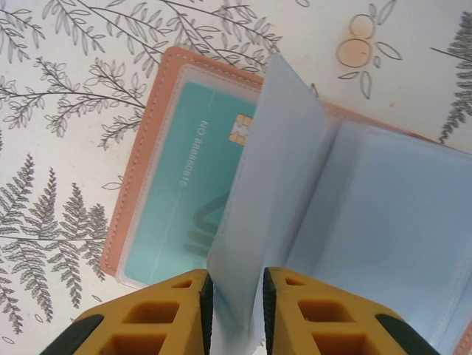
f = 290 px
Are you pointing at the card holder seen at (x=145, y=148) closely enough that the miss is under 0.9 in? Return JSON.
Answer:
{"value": false}
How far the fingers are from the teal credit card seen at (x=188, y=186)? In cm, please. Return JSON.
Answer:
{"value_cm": 4.9}
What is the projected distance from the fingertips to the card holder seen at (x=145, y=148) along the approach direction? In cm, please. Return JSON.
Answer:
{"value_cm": 5.1}
